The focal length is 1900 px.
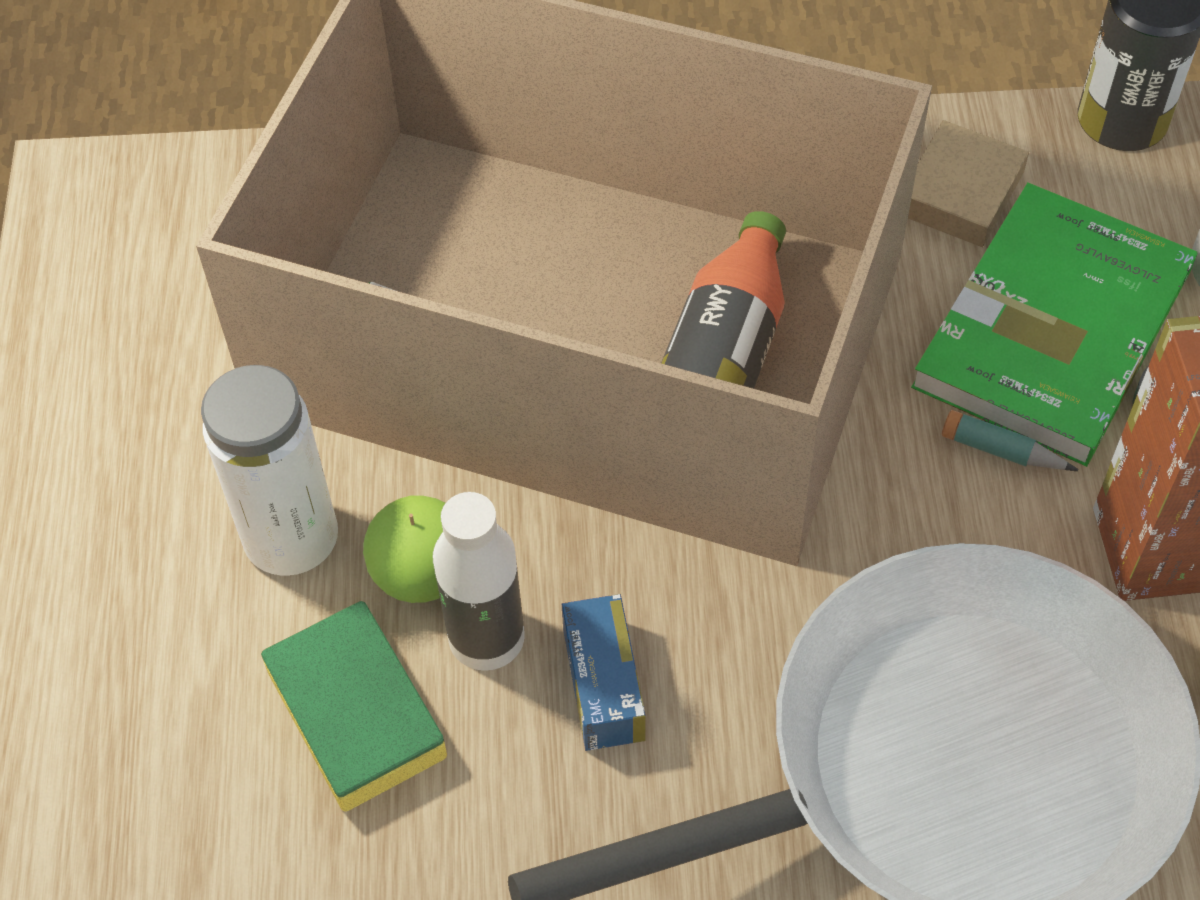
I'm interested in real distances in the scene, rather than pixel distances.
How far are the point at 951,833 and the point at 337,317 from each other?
469 millimetres

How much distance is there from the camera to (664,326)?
4.235ft

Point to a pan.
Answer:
(959,741)

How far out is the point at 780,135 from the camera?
1.254 m

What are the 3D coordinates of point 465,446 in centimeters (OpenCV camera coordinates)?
(-8.6, -0.2, 121.0)

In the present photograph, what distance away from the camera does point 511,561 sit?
1.079m

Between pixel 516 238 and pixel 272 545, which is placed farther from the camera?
pixel 516 238

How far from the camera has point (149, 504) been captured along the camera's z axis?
1.226 meters

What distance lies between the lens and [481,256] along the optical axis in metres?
1.326

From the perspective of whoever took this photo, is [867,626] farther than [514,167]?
No

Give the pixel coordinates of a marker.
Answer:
(1001, 442)

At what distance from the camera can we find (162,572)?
47.19 inches

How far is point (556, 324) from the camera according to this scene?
1.293 m

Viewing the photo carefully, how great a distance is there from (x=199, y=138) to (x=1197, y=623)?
774mm

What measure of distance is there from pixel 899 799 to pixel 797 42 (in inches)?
64.60

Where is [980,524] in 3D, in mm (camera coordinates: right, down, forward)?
(241, 47, 1207)

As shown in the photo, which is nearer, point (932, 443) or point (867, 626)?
point (867, 626)

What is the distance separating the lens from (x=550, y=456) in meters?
1.184

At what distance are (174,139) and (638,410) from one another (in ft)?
1.594
